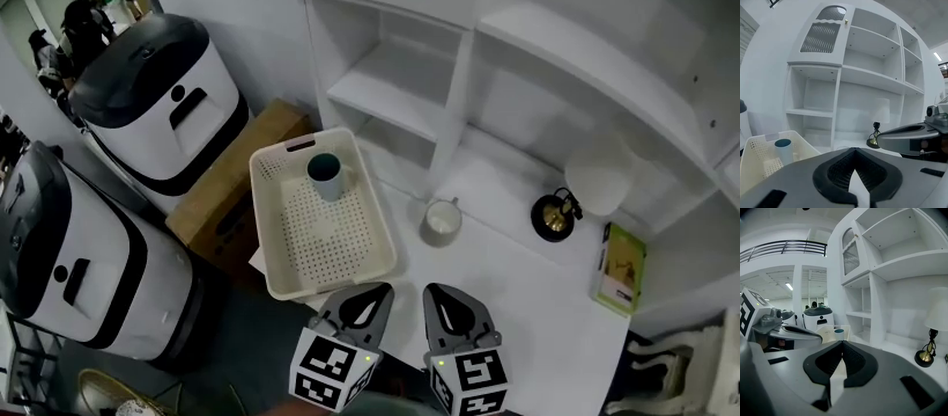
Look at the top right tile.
depth to the spot at (899, 61):
0.411 metres.
range to the spot at (843, 97):
0.615 metres.
distance between the spot at (843, 97) and the spot at (807, 92):
0.297 metres.
the spot at (899, 61) to the spot at (830, 98) straight line:
0.594 metres.
